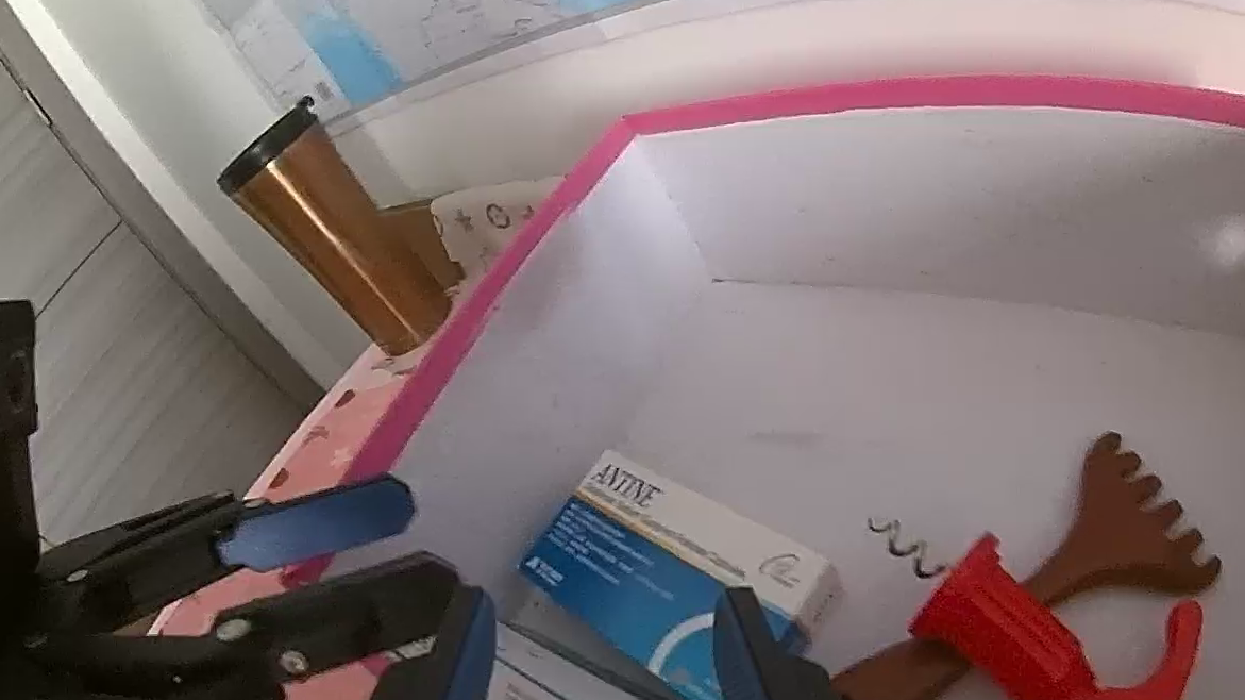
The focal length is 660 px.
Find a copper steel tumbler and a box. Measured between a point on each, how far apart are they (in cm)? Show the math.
Copper steel tumbler: pixel (291, 179), depth ≈ 36.8 cm
Box: pixel (639, 559), depth ≈ 22.5 cm
Offset across the image ≈ 30.1 cm
Depth offset = 36.8 − 22.5 = 14.3 cm
Straight-line distance = √(offset across the image² + depth offset²) = √(30.1² + 14.3²) = 33.3 cm
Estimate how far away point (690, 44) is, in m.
0.27
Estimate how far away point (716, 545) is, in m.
0.21
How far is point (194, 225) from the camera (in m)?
1.12
